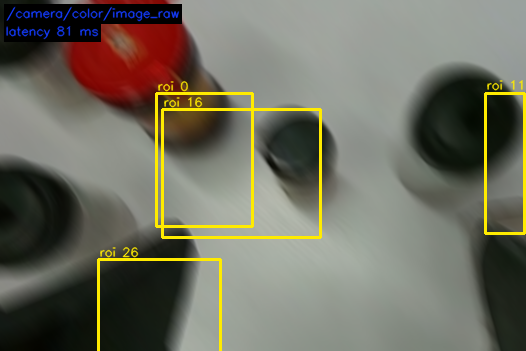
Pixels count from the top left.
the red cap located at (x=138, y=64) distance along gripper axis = 0.139 m
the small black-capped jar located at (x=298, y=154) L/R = Left
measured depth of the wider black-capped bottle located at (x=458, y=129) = 0.295 m
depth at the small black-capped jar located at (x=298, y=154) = 0.298 m
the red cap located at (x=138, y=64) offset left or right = Left 0.104 m
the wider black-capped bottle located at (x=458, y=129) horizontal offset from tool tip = Right 0.071 m
